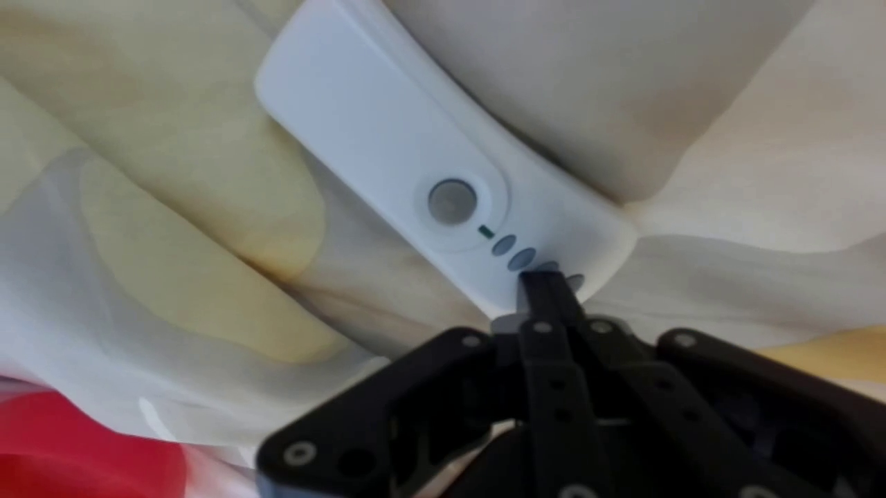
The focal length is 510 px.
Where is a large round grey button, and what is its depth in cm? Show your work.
Pixel: (453, 201)
Opposite edges: (428, 202), (476, 202)
Size in pixels = 476 − 428 = 48 px
True size ≈ 1.5 cm
Distance = focal length × true size ÷ size in pixels = 510 × 1.5 ÷ 48 = 15.9 cm
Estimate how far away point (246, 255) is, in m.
0.182
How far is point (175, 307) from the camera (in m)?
0.159
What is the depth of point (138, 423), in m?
0.181
